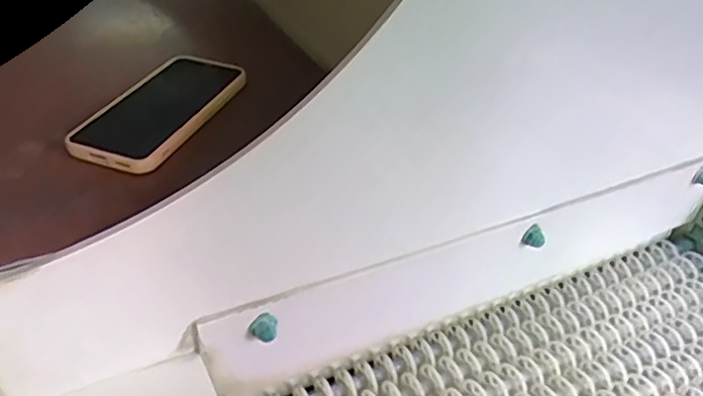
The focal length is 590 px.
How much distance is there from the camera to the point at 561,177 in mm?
1117

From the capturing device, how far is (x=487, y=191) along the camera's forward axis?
1366 millimetres

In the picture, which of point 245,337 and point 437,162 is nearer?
point 245,337

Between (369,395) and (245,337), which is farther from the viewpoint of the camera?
(369,395)

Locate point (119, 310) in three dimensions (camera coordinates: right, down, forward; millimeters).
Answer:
(-175, 85, 443)

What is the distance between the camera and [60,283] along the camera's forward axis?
0.40 meters

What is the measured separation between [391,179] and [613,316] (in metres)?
0.95

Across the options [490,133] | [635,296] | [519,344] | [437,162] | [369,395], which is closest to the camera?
[369,395]

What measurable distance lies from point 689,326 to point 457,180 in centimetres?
76.5

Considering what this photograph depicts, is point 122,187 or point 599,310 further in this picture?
point 599,310

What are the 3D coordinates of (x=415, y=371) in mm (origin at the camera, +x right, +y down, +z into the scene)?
(67, 183, 616)

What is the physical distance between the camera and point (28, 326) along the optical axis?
39.5cm

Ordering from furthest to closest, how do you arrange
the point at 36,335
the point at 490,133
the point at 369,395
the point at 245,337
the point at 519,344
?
1. the point at 490,133
2. the point at 519,344
3. the point at 369,395
4. the point at 245,337
5. the point at 36,335

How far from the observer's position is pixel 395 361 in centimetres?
63.9

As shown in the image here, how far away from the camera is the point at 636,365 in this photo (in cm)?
64.8

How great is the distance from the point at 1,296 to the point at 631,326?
64.4 cm

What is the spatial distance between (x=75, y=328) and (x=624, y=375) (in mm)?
549

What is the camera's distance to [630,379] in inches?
24.91

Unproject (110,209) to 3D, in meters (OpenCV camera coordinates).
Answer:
(-0.173, 0.008, 0.420)

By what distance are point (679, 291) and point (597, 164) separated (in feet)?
0.98

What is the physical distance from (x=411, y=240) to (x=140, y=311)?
1339 millimetres

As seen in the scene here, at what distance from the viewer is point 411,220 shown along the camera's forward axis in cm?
169.9

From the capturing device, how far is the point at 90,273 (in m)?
0.41
